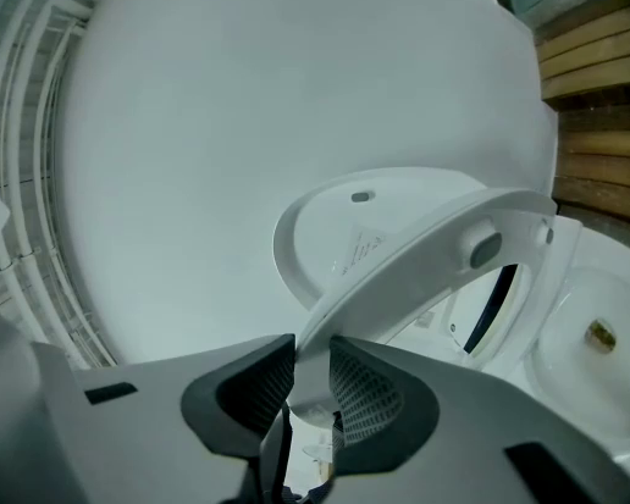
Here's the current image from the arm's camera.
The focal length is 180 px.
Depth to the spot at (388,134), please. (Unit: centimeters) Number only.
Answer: 38.3
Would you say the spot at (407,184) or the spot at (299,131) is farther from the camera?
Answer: spot at (299,131)
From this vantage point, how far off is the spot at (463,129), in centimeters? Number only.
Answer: 35.4
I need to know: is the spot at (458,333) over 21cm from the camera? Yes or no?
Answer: yes
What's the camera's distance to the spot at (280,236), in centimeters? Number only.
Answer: 45.2
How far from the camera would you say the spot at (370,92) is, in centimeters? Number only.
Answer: 35.1
